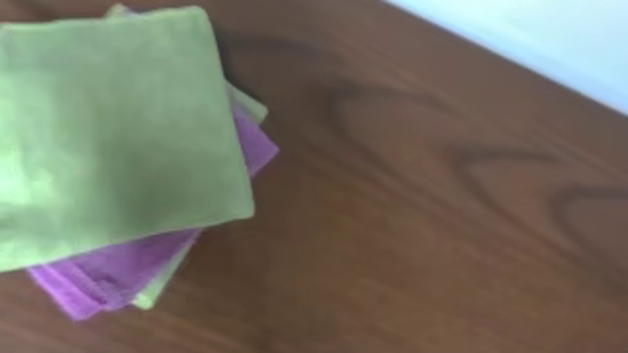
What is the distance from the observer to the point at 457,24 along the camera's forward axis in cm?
55.4

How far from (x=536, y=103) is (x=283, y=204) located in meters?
0.242

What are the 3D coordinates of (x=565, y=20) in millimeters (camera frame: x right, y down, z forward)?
(194, -121, 553)

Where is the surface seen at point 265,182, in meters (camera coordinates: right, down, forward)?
(-0.034, 0.004, 0.431)

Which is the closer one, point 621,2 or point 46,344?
point 46,344

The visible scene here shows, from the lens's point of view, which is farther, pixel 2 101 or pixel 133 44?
pixel 133 44

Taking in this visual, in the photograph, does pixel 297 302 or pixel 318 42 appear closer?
pixel 297 302

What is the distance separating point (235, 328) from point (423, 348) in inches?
5.26

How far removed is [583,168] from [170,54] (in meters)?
0.362

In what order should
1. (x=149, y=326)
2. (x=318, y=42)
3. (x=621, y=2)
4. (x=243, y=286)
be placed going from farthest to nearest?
(x=621, y=2) → (x=318, y=42) → (x=243, y=286) → (x=149, y=326)

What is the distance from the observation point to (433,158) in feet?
1.624

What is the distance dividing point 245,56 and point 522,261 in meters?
0.252

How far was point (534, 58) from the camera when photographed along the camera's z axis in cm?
58.1

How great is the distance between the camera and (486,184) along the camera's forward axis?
1.665 feet

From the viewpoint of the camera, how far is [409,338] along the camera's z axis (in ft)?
1.451

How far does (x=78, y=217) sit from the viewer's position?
0.976 feet

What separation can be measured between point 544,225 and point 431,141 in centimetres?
11.0

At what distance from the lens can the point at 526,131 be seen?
0.540 metres

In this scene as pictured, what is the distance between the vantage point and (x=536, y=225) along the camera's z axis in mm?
515

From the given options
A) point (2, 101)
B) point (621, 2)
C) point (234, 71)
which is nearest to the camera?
point (2, 101)

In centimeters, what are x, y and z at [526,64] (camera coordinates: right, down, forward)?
(17.2, -9.2, 57.8)

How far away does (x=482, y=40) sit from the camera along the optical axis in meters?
0.564

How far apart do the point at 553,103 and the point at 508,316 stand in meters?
0.186
